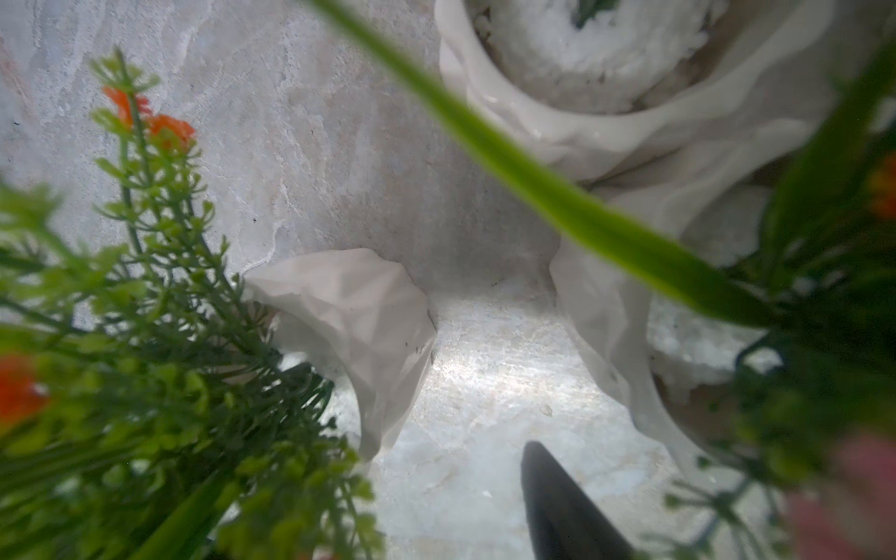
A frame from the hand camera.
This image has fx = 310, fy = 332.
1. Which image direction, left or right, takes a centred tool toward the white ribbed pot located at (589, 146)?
right
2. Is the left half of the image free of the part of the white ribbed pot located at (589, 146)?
yes
